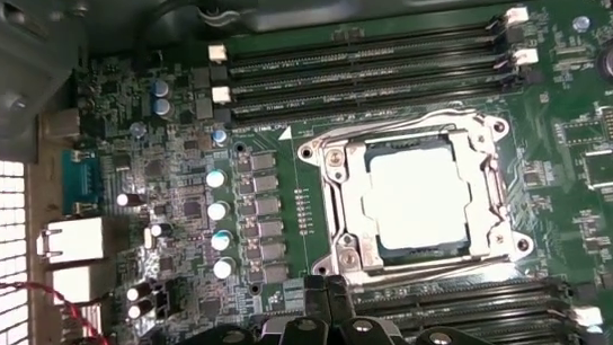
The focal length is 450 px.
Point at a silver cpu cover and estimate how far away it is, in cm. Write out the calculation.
Location: (410, 186)
Endpoints: (326, 213), (502, 183)
Span in pixels = sqrt((502 - 326)**2 + (213 - 183)**2) = 179 px
Physical span ~ 8.2 cm
Depth = focal length * physical span / span in pixels = 450 * 8.2 / 179 = 20.6 cm
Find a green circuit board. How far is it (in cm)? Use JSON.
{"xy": [576, 152], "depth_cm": 21.3}
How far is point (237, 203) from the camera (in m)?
0.213
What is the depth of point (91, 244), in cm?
18.4
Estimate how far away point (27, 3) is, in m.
0.148
